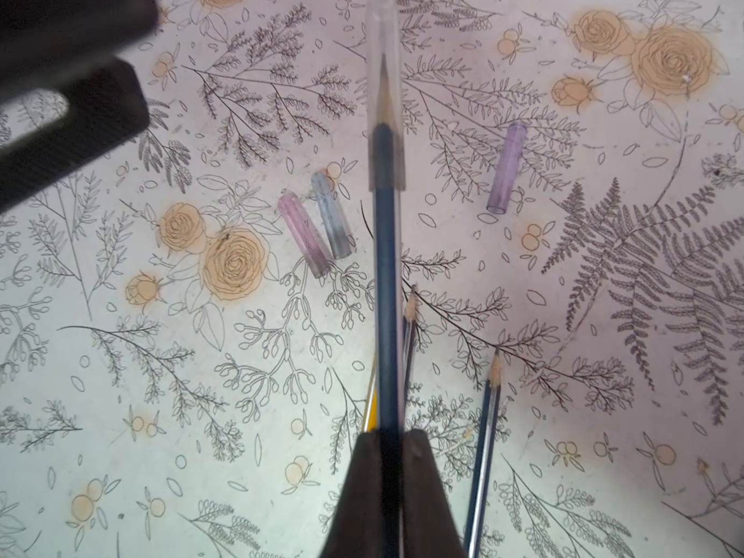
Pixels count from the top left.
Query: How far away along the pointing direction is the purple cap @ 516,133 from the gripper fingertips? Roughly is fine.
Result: ~14 centimeters
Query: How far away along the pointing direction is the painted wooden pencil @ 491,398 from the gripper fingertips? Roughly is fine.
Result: ~6 centimeters
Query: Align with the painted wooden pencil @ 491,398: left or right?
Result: Right
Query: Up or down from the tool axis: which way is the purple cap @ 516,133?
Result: Up
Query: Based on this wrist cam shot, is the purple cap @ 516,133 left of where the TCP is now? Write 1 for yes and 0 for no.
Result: 0
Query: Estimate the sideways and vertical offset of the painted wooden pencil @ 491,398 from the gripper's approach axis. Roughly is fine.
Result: 5 centimeters right / 5 centimeters down
